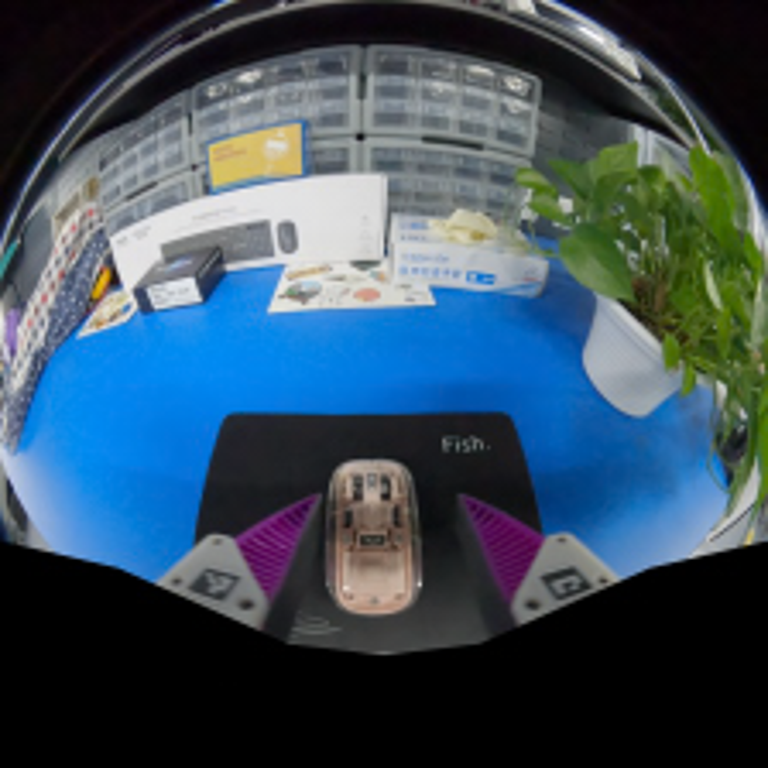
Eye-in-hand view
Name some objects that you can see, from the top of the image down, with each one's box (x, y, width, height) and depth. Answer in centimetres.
- yellow box: [209, 120, 100, 72], 29.5 cm
- clear plastic drawer cabinet: [363, 141, 165, 78], 40.2 cm
- white tissue box: [387, 213, 162, 85], 36.1 cm
- small black box: [134, 247, 89, 65], 33.7 cm
- sticker sheet: [267, 261, 168, 51], 40.0 cm
- black mouse pad: [195, 415, 347, 236], 21.7 cm

